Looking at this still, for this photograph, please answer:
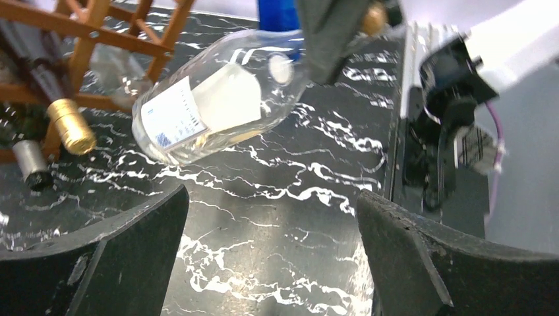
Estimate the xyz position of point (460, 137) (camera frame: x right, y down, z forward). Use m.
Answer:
(0.293, -0.036, 0.445)

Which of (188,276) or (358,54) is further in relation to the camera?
(358,54)

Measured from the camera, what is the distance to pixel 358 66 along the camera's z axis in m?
0.539

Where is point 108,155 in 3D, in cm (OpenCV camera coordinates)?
(-26.3, -0.8, 44.9)

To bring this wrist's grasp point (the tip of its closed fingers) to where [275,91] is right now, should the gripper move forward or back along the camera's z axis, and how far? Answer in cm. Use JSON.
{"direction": "forward", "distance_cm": 9.9}

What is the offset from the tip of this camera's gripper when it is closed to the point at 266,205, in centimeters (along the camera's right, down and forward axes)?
(-0.8, 4.4, 24.9)

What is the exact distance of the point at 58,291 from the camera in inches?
2.46

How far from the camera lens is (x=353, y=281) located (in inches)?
13.46

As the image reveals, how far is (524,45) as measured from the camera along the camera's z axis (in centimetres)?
28.4

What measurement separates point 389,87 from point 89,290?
1.742 feet

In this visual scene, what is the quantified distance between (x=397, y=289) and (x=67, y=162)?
50.7 cm

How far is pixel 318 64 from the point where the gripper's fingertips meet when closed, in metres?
0.108

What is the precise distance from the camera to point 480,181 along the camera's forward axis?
0.404 m

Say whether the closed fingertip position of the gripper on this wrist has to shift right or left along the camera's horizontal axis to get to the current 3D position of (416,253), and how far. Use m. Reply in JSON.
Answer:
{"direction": "right", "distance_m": 0.046}

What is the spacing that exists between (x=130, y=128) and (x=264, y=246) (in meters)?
0.303

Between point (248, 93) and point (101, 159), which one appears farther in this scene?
point (101, 159)

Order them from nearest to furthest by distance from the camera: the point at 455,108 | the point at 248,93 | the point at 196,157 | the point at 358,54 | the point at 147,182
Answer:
the point at 248,93
the point at 196,157
the point at 455,108
the point at 147,182
the point at 358,54

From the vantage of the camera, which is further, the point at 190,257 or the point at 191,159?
the point at 190,257

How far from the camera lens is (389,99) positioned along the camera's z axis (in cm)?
49.3

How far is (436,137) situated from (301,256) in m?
0.259

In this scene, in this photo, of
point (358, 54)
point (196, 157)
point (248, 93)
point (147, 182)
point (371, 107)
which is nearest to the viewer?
point (248, 93)

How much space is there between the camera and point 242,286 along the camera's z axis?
343 millimetres

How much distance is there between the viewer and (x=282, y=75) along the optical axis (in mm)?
244

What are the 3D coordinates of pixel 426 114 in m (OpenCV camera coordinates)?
(0.215, -0.065, 0.399)

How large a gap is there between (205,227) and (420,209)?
11.62 inches

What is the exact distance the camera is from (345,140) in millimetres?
451

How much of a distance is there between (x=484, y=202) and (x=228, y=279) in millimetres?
357
